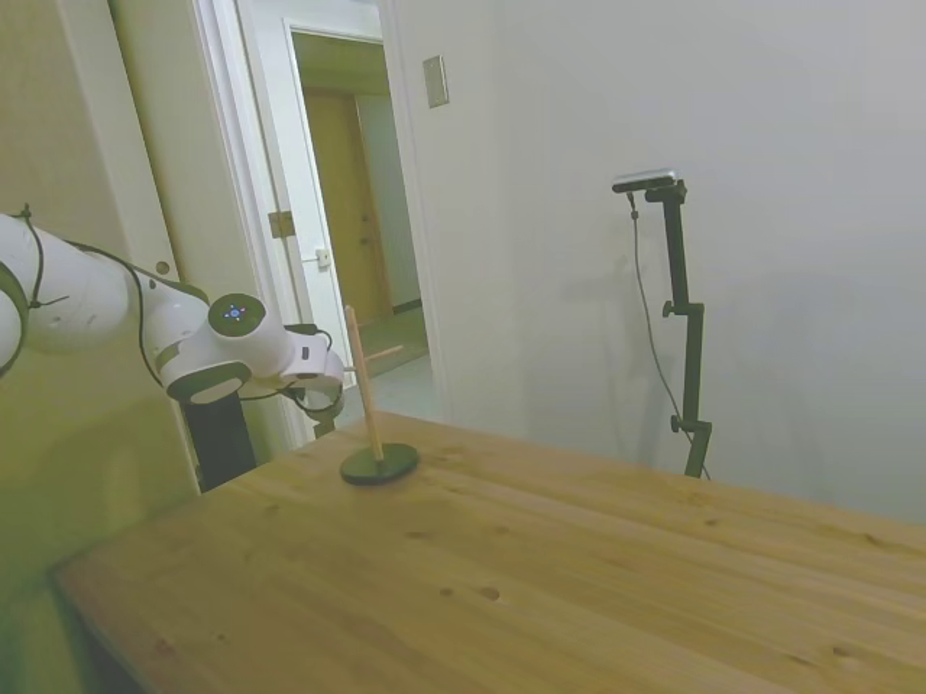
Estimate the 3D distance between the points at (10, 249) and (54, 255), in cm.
4.0
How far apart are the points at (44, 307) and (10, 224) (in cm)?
7.5
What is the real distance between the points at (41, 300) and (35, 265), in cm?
3.1
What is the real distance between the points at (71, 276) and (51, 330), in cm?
5.4
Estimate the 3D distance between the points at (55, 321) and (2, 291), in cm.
12.3
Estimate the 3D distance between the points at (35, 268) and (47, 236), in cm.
4.5
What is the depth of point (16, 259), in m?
0.487
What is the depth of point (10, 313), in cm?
42.3
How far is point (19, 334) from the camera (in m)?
0.434
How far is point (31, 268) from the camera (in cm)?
49.8
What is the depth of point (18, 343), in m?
0.434
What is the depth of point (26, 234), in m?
0.504
